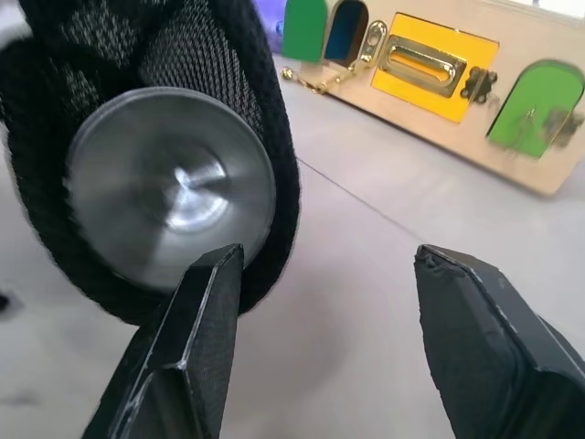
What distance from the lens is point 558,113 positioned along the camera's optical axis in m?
0.28

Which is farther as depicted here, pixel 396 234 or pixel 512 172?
pixel 512 172

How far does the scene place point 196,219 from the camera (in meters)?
0.12

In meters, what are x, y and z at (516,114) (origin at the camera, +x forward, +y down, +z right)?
(0.296, -0.086, 0.189)

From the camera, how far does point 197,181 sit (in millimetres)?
123

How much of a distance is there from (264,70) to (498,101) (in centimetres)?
27.4

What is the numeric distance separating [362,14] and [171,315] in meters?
0.37

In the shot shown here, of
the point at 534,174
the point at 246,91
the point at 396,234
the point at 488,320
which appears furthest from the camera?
the point at 534,174

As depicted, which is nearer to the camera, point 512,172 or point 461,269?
point 461,269

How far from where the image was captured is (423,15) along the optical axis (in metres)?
0.32

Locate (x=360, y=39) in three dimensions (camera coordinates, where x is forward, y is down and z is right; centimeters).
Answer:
(35.9, -17.9, 7.2)

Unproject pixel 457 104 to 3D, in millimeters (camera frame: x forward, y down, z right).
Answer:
(322, -102, 151)

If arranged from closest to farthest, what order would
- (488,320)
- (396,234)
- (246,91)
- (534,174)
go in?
1. (488,320)
2. (246,91)
3. (396,234)
4. (534,174)

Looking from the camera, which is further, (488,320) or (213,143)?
(213,143)

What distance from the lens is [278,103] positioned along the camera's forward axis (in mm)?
108

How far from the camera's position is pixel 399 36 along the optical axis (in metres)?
0.34

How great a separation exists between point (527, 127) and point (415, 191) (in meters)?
0.12

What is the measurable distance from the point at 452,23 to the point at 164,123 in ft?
0.98

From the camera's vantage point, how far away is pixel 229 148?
11.6 cm

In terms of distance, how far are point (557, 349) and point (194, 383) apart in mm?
60

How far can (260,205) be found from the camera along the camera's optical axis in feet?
0.38

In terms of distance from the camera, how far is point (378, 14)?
33.9 centimetres
